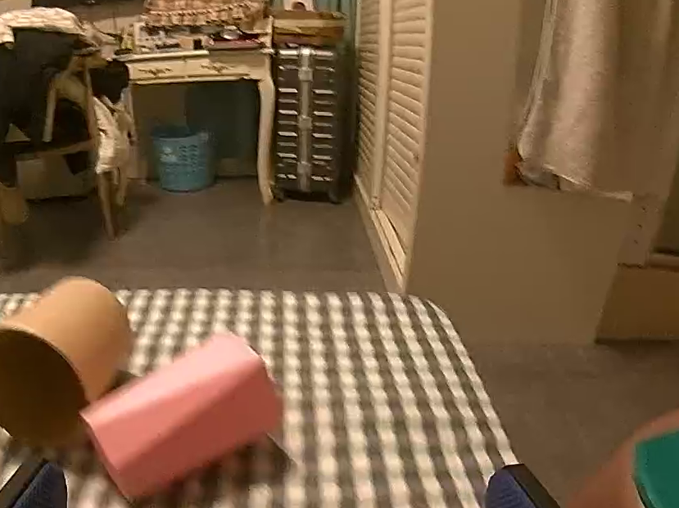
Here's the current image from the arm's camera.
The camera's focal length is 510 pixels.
If a pan meant to centre the brown paper cup went the right way but far too far, which edge of the view would the brown paper cup drift toward, right or left?
right
Moving sideways at a steady speed, the pink box at (212, 402) would exit the picture quickest by heading which way, right or left?
left
To fix the centring error on the brown paper cup, should the camera be rotated right or left?
left
